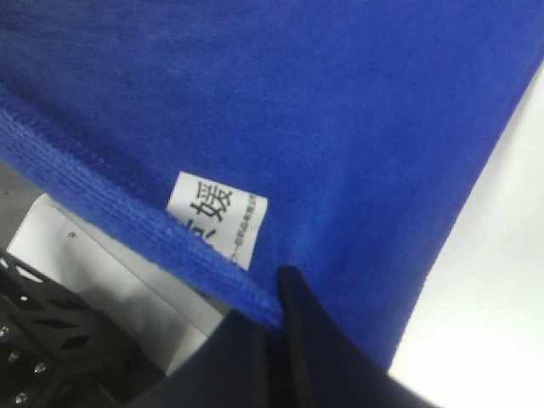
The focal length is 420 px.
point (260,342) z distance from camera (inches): 3.2
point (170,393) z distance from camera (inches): 2.5
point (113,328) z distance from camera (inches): 24.4
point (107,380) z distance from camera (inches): 19.3
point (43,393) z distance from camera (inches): 16.1
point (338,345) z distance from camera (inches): 3.1
